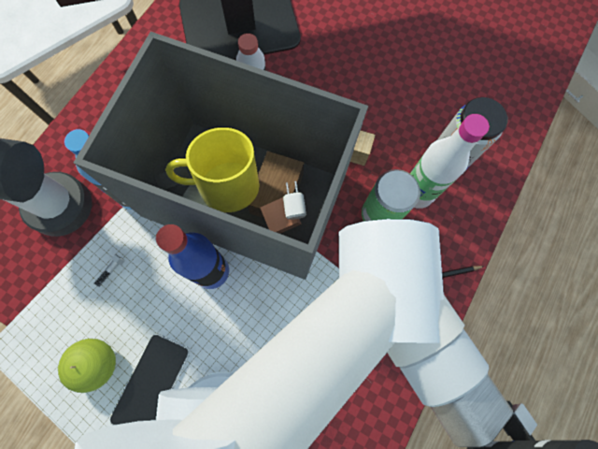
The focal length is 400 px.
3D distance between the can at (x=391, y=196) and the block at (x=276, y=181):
18.8 centimeters
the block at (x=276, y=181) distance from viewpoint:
64.2 centimeters
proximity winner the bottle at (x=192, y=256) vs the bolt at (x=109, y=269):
the bottle
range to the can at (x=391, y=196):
56.6 centimeters
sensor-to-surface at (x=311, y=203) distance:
68.7 centimeters
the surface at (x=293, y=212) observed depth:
55.8 centimeters
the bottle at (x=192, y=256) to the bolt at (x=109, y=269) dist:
23.6 centimeters
